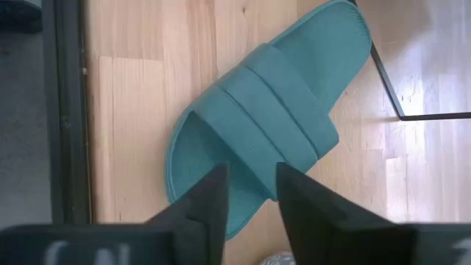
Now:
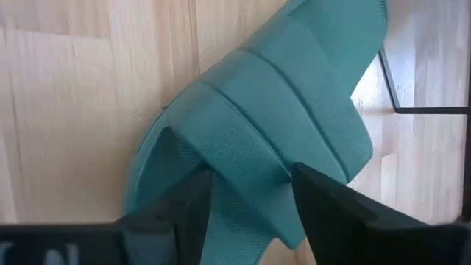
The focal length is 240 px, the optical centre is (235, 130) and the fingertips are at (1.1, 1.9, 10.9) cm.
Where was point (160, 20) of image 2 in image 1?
[192, 48]
